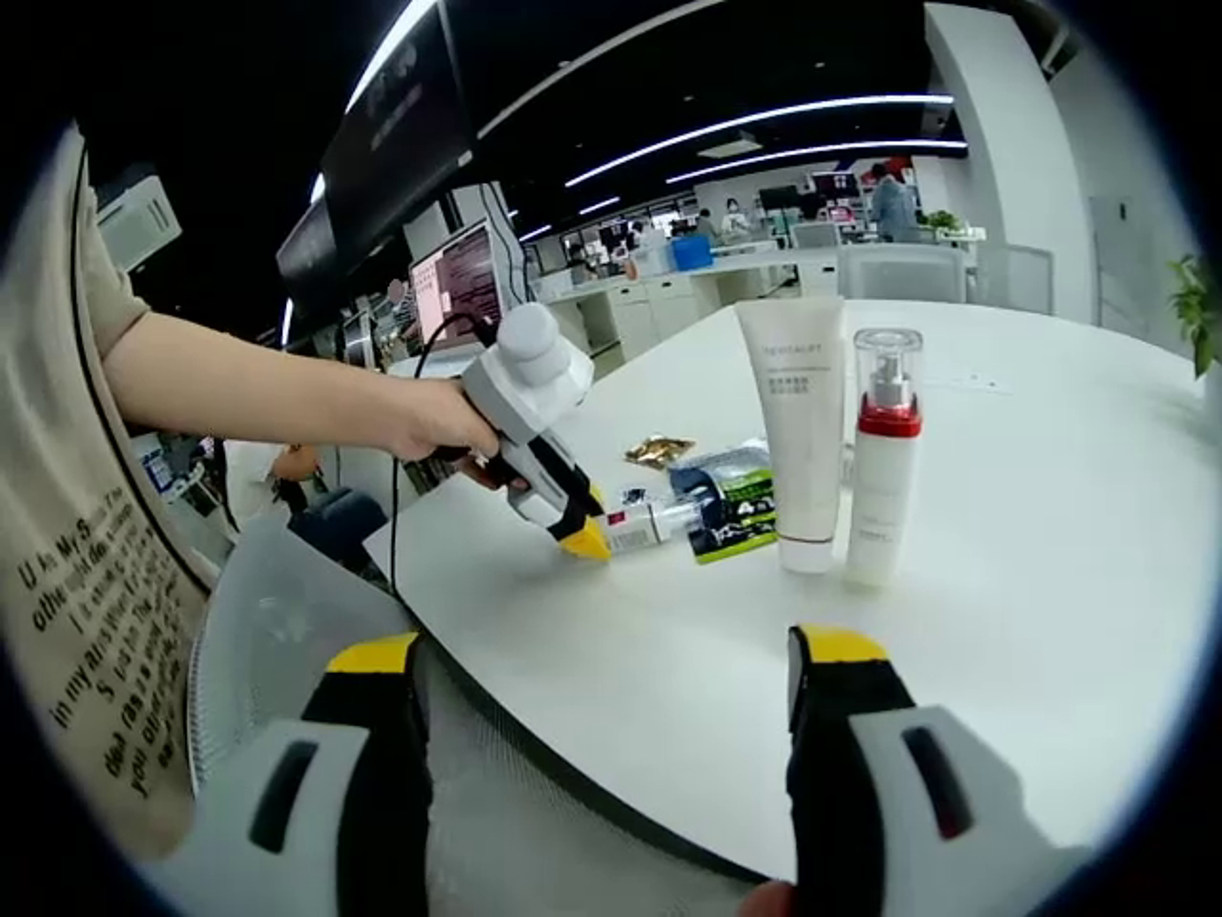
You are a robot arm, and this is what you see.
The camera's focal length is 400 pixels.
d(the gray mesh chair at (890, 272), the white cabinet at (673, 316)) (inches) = 74.8
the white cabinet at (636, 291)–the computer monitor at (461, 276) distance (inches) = 93.4
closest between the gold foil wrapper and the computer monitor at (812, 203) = gold foil wrapper
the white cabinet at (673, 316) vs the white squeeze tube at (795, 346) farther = white cabinet
